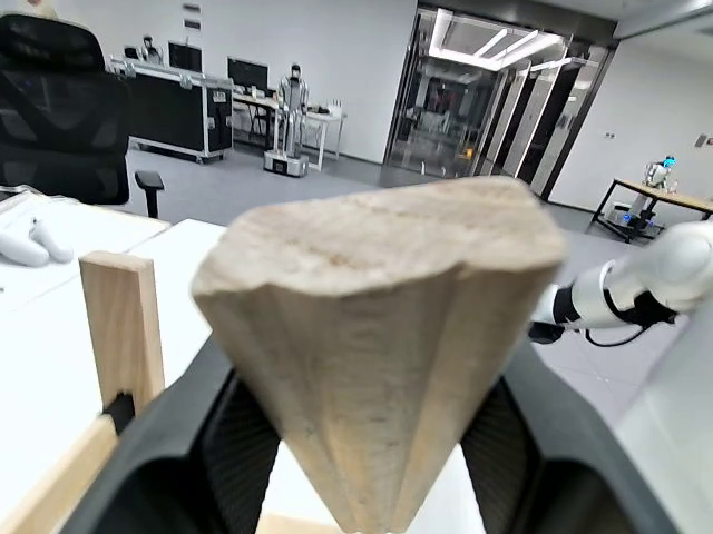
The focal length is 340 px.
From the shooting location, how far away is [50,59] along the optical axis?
3.994 ft

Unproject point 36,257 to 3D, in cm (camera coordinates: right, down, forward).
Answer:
(-55.5, -5.9, 56.8)

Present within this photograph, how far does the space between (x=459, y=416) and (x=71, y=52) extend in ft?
6.08

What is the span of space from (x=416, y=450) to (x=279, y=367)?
1.42 inches

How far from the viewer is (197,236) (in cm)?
76.8

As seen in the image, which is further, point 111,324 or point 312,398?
point 111,324

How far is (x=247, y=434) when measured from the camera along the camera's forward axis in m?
0.07

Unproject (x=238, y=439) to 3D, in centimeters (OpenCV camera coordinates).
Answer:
(-2.3, 2.8, 6.3)

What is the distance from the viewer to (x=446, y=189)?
56 mm

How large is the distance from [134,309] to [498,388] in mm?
224

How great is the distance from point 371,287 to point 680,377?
0.42m

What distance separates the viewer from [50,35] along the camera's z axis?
3.874 feet

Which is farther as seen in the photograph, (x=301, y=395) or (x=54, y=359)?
(x=54, y=359)

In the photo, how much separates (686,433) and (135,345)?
1.518 ft

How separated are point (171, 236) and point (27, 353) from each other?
1.256 ft

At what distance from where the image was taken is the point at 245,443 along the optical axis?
0.07 m

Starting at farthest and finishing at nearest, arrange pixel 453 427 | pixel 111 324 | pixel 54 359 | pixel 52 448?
pixel 54 359 → pixel 52 448 → pixel 111 324 → pixel 453 427

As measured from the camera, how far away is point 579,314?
1.395 ft

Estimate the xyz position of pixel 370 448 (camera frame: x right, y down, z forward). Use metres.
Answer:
(0.001, 0.032, 0.069)

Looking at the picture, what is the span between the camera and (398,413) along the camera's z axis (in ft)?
0.20

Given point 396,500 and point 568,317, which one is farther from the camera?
point 568,317

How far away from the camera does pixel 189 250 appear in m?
0.71

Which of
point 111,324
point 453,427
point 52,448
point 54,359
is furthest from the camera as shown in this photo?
point 54,359
